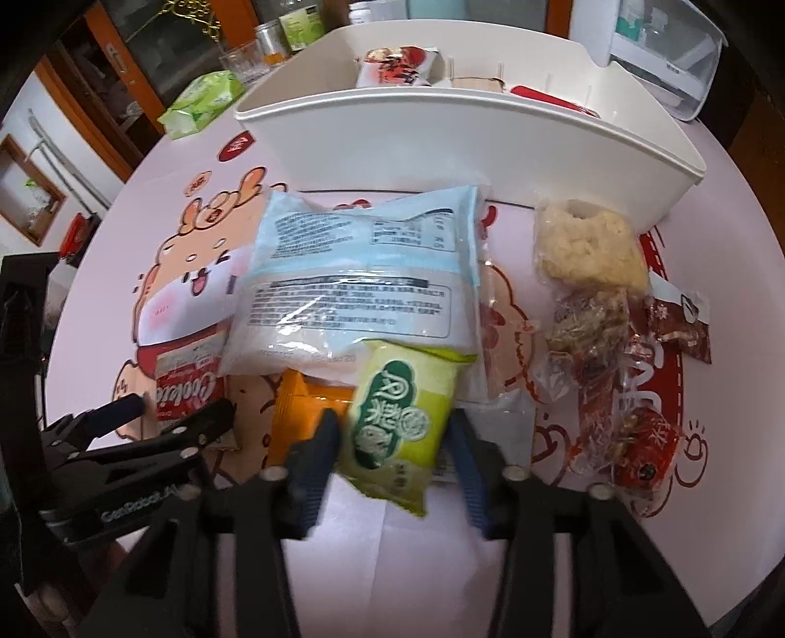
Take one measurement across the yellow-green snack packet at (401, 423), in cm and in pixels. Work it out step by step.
Physical size: about 3.8 cm
Endpoints: (348, 408), (442, 436)
Size in pixels = sqrt((442 - 348)^2 + (436 - 408)^2) = 98 px
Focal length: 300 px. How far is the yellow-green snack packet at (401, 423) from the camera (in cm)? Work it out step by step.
Depth = focal length * physical size / size in pixels = 300 * 3.8 / 98 = 11.6 cm
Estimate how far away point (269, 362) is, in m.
0.144
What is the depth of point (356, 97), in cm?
11.6
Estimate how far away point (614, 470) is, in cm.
10.8
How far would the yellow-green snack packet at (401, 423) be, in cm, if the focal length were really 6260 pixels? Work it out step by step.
Depth = focal length * physical size / size in pixels = 6260 * 3.8 / 98 = 242.7 cm
